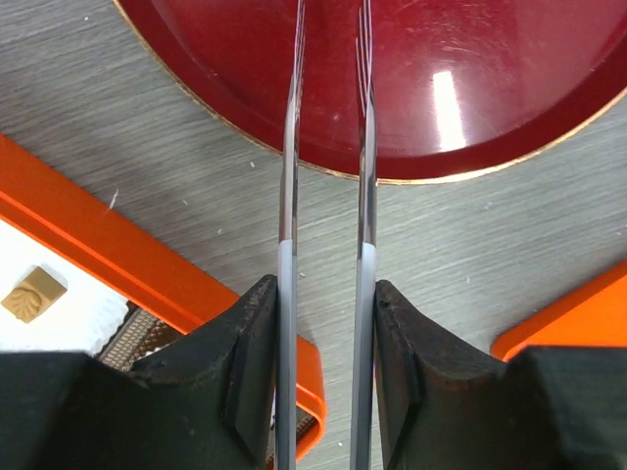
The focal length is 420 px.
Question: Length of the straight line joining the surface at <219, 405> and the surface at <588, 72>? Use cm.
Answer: Just about 25 centimeters.

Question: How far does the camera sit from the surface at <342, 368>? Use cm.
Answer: Maybe 28 centimeters.

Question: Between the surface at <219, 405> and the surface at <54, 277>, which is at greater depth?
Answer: the surface at <54, 277>

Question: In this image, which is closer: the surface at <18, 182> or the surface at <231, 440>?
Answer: I'd say the surface at <231, 440>.

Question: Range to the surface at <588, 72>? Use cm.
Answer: Estimated at 22 centimeters.

